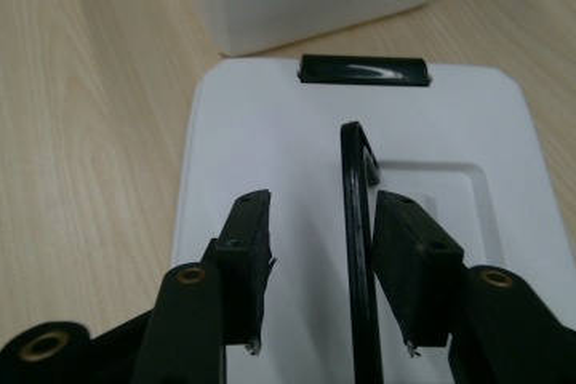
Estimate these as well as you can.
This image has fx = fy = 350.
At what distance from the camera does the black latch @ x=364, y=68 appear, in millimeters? The distance between the lens and the black latch @ x=364, y=68 is 180 millimeters.
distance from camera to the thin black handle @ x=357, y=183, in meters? The z-distance from the camera to the thin black handle @ x=357, y=183 is 0.097 meters.
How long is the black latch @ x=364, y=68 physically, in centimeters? The longest visible dimension of the black latch @ x=364, y=68 is 6.7 centimeters.
